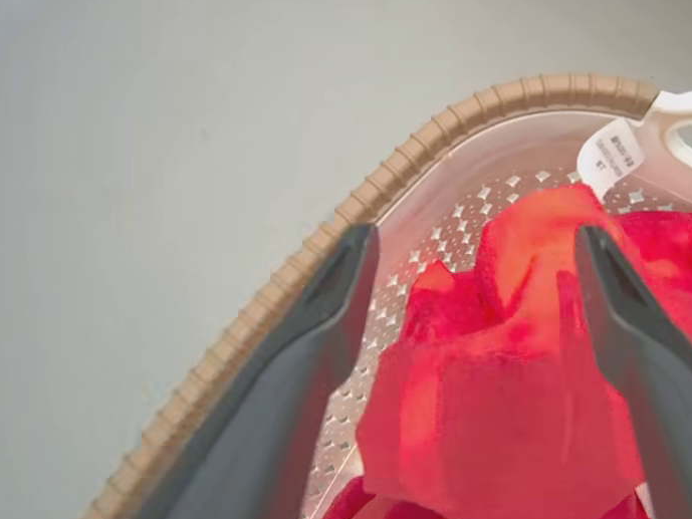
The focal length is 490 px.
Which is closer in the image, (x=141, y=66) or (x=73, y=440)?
(x=73, y=440)

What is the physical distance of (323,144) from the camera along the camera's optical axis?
309 mm

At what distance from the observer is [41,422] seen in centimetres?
30.6

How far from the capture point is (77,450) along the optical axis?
29.8 centimetres

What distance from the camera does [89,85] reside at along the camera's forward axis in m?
0.353

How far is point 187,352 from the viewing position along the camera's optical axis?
0.972 ft

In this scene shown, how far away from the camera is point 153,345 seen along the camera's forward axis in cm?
30.2

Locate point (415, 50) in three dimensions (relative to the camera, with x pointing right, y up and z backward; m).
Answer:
(0.044, 0.137, -0.313)

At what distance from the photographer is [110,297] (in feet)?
1.030

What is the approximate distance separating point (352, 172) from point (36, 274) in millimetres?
190

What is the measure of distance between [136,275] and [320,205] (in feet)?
0.363

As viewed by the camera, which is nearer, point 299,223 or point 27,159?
point 299,223

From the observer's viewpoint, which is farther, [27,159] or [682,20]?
[27,159]

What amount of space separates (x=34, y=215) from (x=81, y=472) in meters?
0.151

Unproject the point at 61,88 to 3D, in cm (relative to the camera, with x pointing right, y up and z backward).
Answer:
(-18.3, 11.3, -35.7)

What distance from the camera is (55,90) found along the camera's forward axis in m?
0.358

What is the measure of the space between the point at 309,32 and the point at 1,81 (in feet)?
0.685

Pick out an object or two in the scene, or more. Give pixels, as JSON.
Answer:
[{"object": "small white tag", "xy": [610, 159]}]
